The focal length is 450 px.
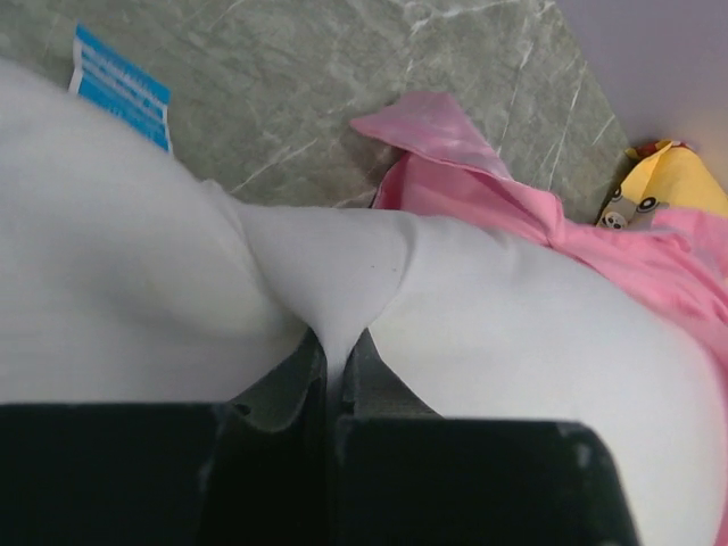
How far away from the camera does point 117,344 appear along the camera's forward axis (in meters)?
0.149

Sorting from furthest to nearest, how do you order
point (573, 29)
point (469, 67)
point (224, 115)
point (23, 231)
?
point (573, 29), point (469, 67), point (224, 115), point (23, 231)

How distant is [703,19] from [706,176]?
0.213 meters

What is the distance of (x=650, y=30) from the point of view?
1.438 feet

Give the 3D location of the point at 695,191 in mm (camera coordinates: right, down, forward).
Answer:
(406, -103, 536)

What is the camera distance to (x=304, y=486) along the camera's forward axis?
0.060 metres

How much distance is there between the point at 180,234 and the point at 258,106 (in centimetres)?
16.0

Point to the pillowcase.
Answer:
[637,256]

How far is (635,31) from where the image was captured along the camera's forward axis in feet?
1.462

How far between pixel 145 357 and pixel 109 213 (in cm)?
5.0

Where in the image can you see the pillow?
(512,342)

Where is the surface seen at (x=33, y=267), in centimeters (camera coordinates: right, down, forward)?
(-11.2, -0.3, 15.0)

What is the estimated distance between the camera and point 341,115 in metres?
0.318

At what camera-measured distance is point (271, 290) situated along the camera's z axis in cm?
14.8

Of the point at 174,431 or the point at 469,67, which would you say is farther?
the point at 469,67

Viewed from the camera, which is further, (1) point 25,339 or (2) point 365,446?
(1) point 25,339

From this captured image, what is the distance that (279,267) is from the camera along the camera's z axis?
14.7cm

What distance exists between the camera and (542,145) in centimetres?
46.7

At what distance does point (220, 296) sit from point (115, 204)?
49 mm

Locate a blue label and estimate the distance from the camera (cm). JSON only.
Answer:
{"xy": [121, 85], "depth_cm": 23.1}
